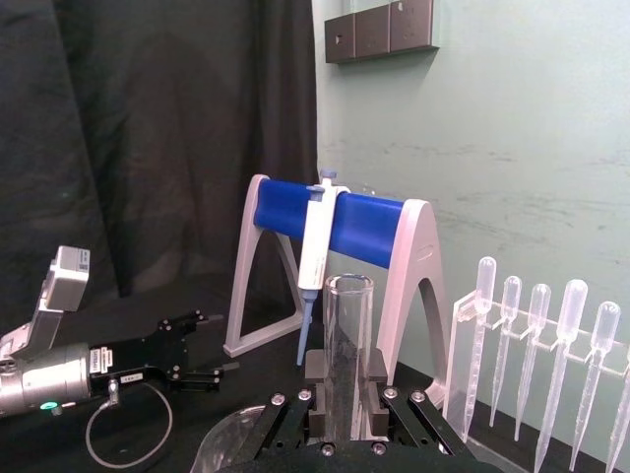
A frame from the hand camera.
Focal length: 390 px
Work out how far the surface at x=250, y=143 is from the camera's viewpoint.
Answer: 897 mm.
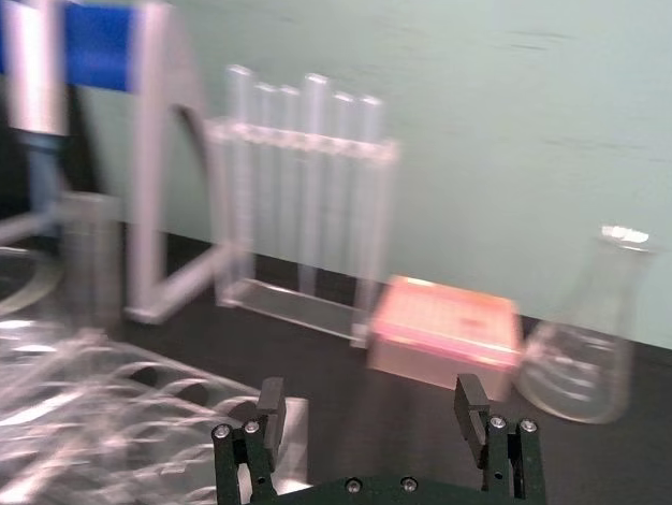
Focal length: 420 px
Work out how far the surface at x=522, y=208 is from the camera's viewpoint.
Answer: 699 mm.
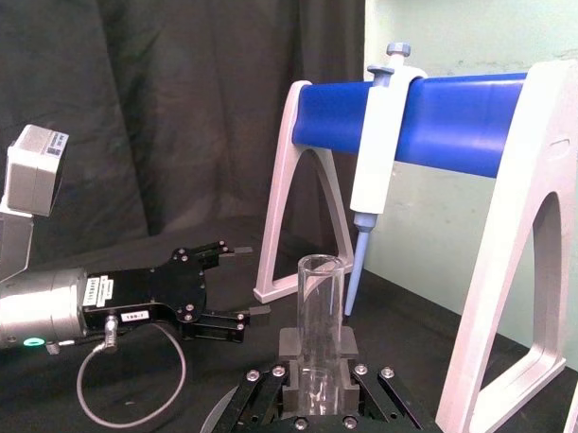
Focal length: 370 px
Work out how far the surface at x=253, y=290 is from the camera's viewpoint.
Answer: 526 mm.
